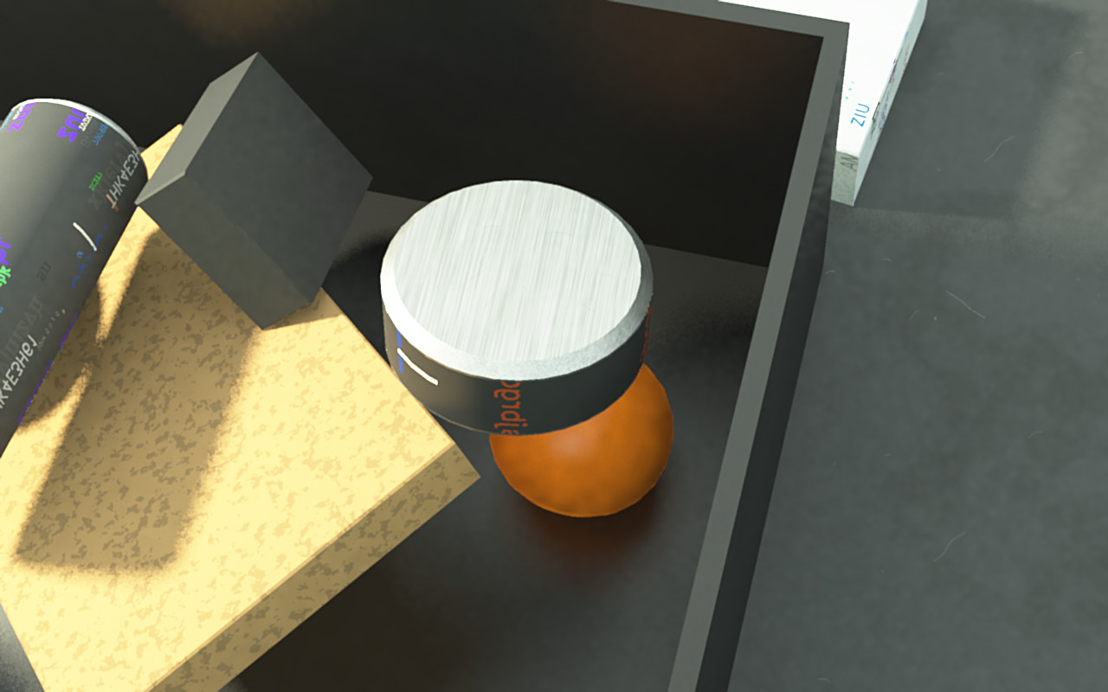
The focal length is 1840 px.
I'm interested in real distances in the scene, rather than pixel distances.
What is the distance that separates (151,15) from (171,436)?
17.5 centimetres

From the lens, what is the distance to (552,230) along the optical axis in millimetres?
583

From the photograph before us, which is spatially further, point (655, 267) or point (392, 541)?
point (655, 267)

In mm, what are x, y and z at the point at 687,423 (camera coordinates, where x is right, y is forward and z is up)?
(52, 718, -30)

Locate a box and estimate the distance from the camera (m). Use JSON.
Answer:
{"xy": [257, 192], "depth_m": 0.609}

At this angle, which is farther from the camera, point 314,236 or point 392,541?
point 314,236

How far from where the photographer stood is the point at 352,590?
700mm

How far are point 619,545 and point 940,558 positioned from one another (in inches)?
4.74

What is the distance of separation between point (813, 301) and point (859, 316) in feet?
0.082

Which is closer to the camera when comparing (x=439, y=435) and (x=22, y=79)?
(x=439, y=435)

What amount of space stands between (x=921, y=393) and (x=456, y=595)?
197 mm

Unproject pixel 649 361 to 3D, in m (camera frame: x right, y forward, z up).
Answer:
(0.038, 0.731, -0.006)

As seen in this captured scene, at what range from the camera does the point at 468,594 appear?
0.696 meters

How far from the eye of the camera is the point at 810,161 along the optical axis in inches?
22.50

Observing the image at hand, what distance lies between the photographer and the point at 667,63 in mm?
628

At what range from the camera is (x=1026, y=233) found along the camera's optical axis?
74.4cm

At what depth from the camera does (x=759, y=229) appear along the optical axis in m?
0.717

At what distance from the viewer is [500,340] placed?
553 mm
